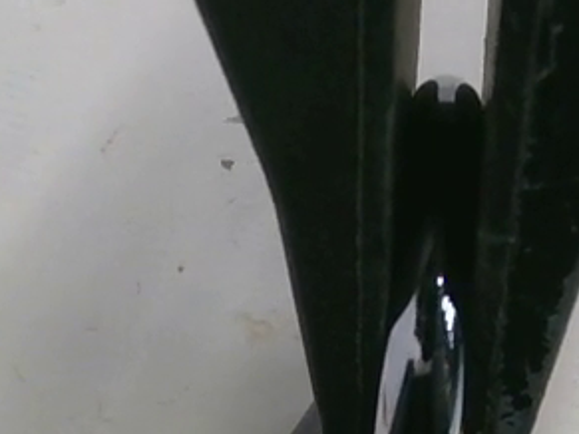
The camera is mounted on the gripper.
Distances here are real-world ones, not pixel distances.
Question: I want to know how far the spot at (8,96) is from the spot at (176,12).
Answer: 57mm

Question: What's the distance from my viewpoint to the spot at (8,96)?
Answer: 257mm

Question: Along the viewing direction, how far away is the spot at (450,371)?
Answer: 73mm

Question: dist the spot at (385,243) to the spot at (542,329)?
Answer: 16mm

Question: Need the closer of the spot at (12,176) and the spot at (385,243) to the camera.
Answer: the spot at (385,243)

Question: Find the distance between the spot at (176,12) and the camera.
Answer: 268mm

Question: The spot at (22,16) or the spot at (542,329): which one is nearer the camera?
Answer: the spot at (542,329)

